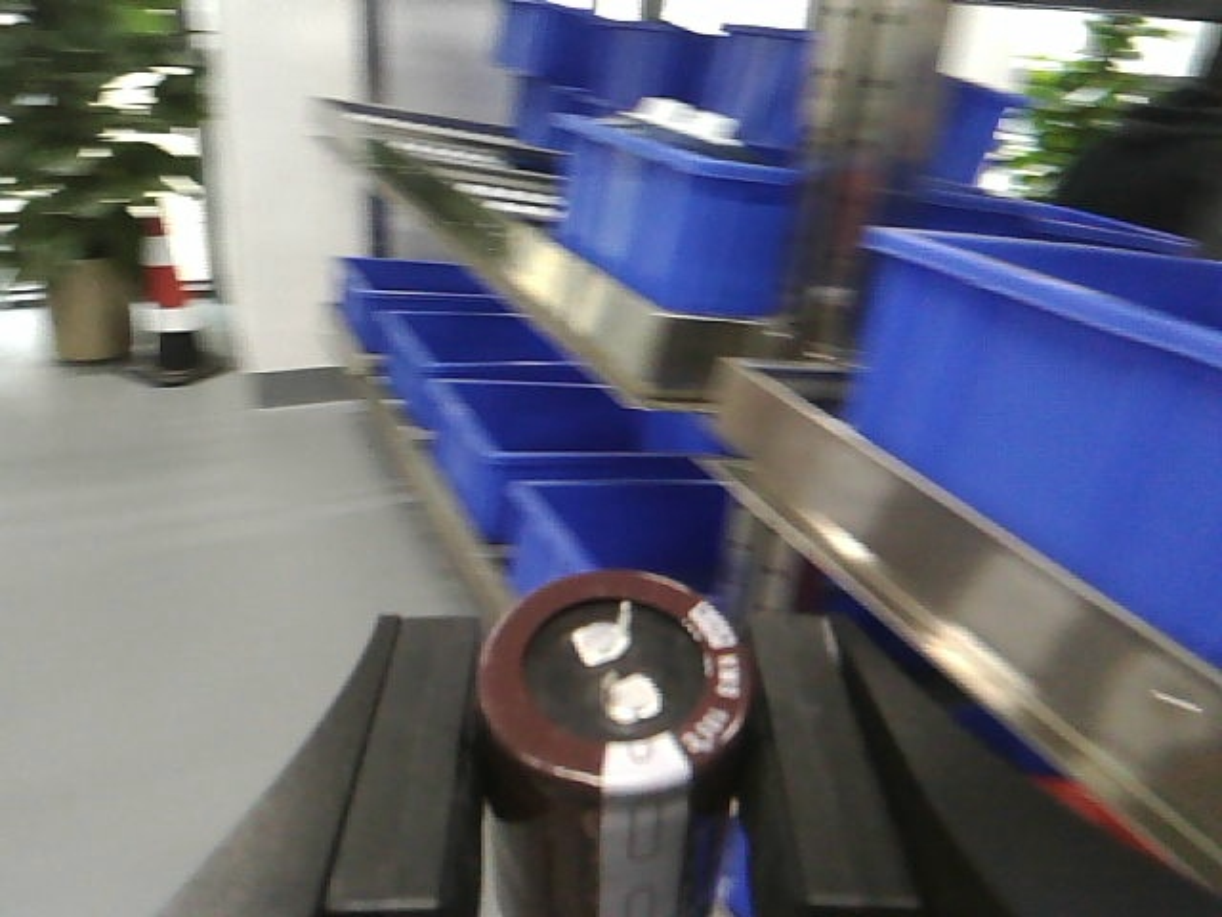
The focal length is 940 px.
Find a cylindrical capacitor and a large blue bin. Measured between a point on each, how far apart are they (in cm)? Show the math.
Cylindrical capacitor: pixel (613, 677), depth: about 10.4 cm
Large blue bin: pixel (1041, 377), depth: about 58.6 cm
Difference in the image plane: about 27.1 cm
Depth difference = 58.6 - 10.4 = 48.2 cm
Straight-line distance = sqrt(difference in the image plane^2 + depth difference^2) = sqrt(27.1^2 + 48.2^2) = 55.3 cm
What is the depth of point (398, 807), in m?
0.083
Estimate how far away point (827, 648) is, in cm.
10.7
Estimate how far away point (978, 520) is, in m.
0.613
